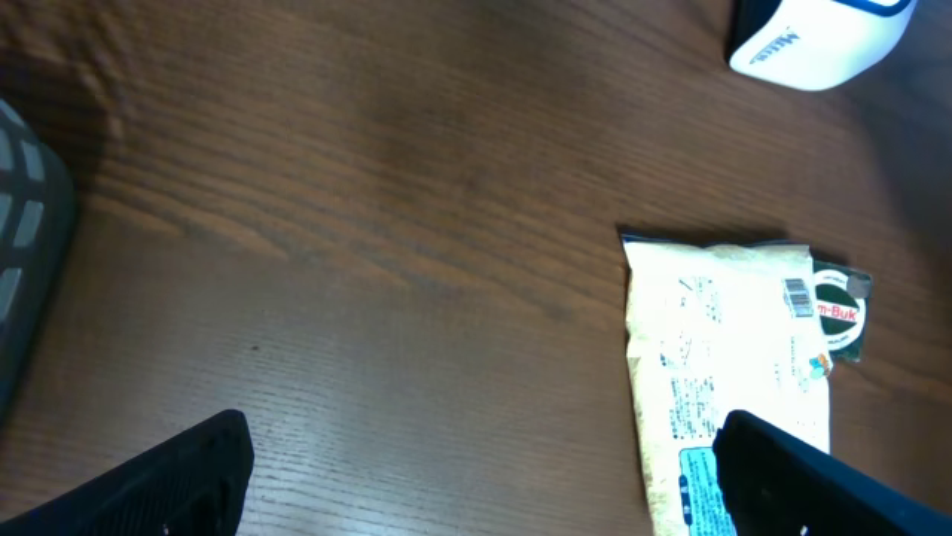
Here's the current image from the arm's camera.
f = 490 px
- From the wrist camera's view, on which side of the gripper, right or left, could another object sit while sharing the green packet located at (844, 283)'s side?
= right
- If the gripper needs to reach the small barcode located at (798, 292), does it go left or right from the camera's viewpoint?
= right
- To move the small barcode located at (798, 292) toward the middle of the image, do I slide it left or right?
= left
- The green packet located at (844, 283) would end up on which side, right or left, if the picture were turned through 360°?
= right
